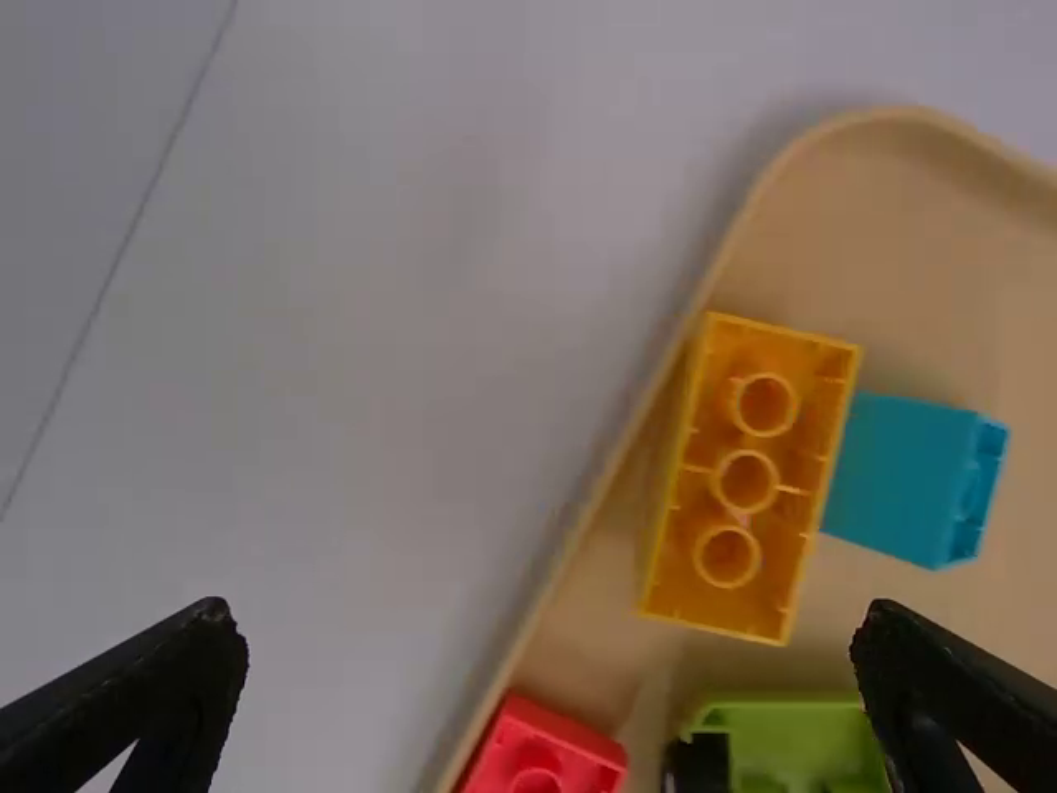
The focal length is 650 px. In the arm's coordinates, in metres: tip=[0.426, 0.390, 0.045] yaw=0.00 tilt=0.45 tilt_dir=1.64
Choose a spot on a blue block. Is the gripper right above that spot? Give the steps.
Blue block: at (909, 478)
Where the gripper would land: (553, 548)
Error right in the picture ≈ 0.074 m
Error up in the picture ≈ 0.018 m
Picture right, in the arm's axes = (cos(yaw), sin(yaw)) = (cos(0.00), sin(0.00)) = (1.000, 0.000)
Picture up, in the arm's axes = (-sin(yaw), cos(yaw)) = (0.000, 1.000)
Move = error right * picture right + error up * picture up = 0.074 * (1.000, 0.000) + 0.018 * (0.000, 1.000) = (0.074, 0.018) m
Target = tip + move = (0.426, 0.390) + (0.074, 0.018) = (0.500, 0.408) m
Length of the move = sqrt(0.074^2 + 0.018^2) = 0.076 m
Lined up (within 0.02 m)? 0.076 >= 0.02, so no
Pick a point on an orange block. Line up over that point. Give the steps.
Orange block: at (745, 481)
Where the gripper would land: (553, 548)
Error right in the picture ≈ 0.041 m
Error up in the picture ≈ 0.017 m
Picture right, in the arm's axes = (cos(yaw), sin(yaw)) = (cos(0.00), sin(0.00)) = (1.000, 0.000)
Picture up, in the arm's axes = (-sin(yaw), cos(yaw)) = (0.000, 1.000)
Move = error right * picture right + error up * picture up = 0.041 * (1.000, 0.000) + 0.017 * (0.000, 1.000) = (0.041, 0.017) m
Target = tip + move = (0.426, 0.390) + (0.041, 0.017) = (0.467, 0.407) m
Length of the move = sqrt(0.041^2 + 0.017^2) = 0.044 m
Lined up to begin with (within 0.02 m)? 0.044 >= 0.02, so no
